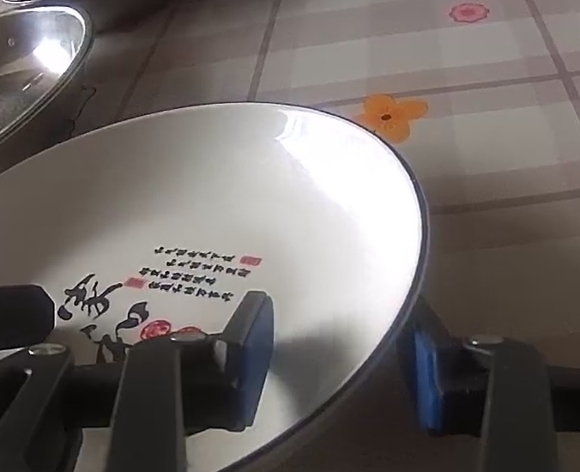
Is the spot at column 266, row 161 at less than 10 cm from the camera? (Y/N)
N.
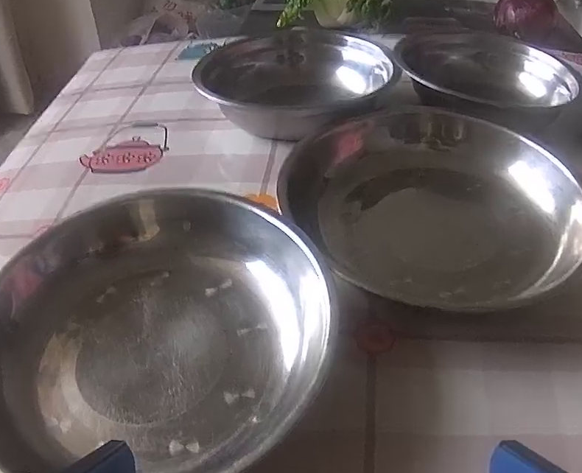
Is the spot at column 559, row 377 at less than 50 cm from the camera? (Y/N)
Y.
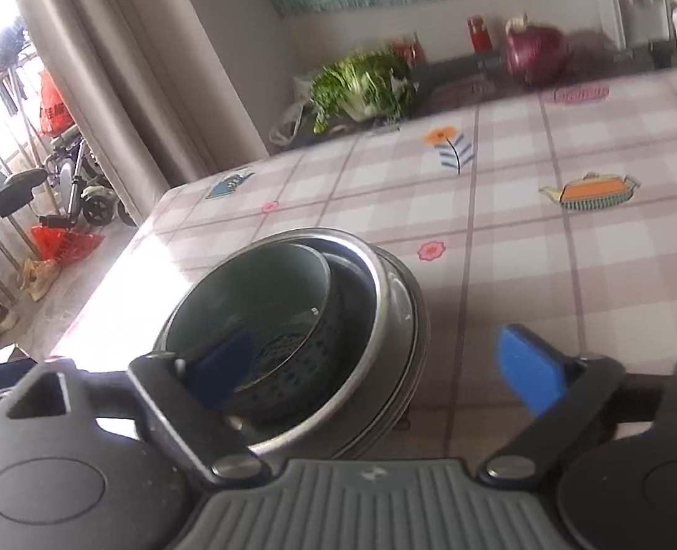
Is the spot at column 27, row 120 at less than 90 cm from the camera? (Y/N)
N.
